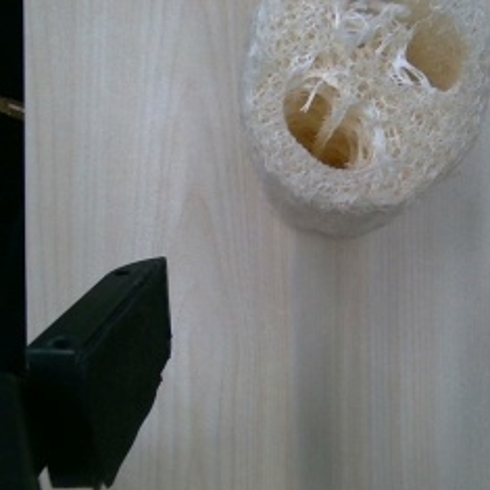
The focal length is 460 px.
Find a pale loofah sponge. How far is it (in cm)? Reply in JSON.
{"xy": [368, 78], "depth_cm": 10.1}
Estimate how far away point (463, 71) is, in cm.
10.2
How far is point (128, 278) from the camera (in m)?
0.09
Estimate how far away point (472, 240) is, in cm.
18.1
